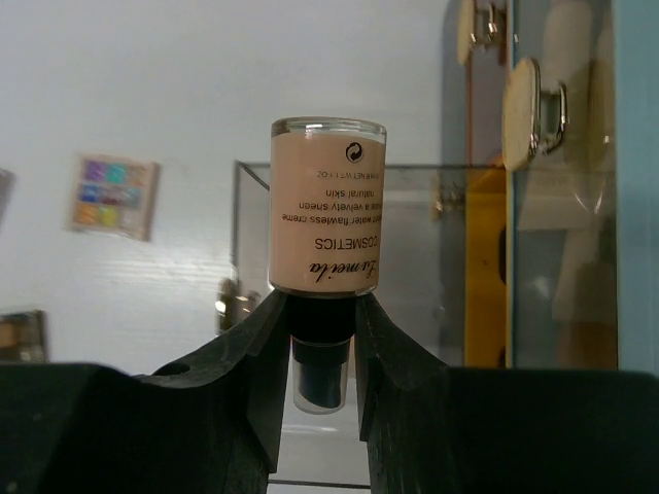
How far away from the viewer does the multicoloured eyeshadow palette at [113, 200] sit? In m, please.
0.349 metres
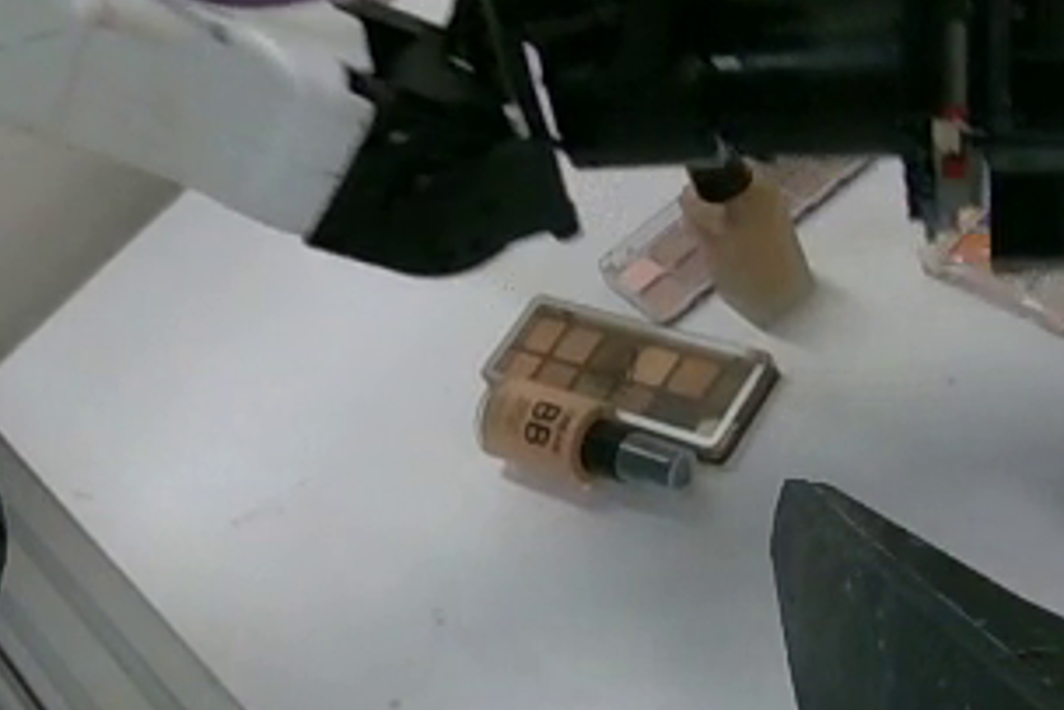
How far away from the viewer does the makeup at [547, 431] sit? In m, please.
0.561 metres
